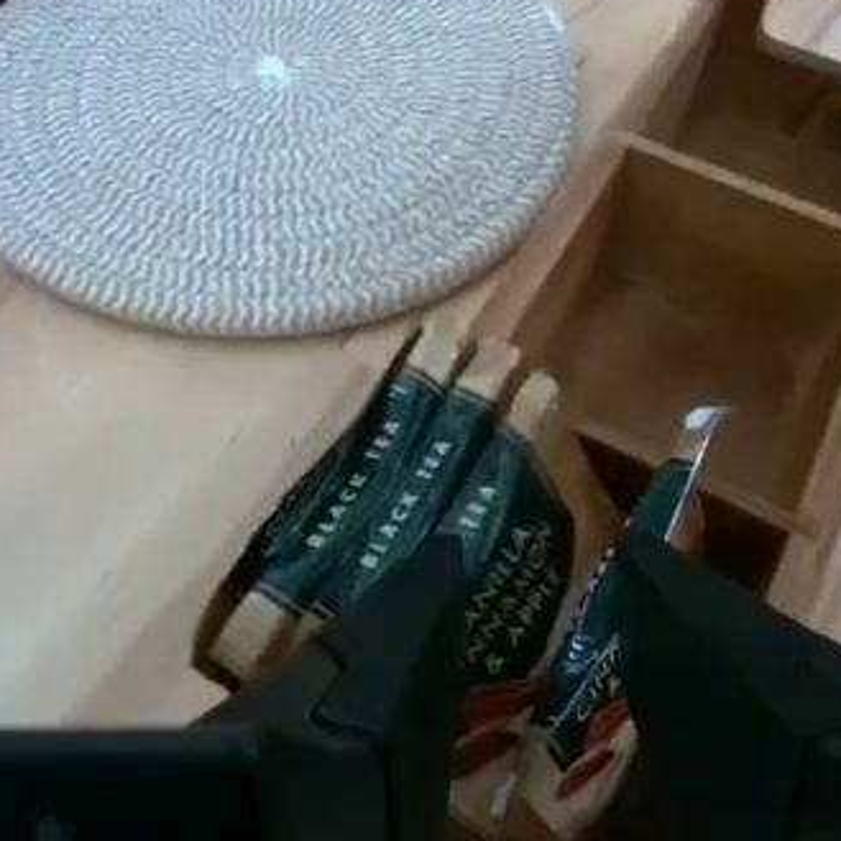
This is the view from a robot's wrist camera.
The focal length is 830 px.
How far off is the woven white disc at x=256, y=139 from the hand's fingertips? 18.8cm.
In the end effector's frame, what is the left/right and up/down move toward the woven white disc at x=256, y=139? 7.5cm left; 5.3cm up.
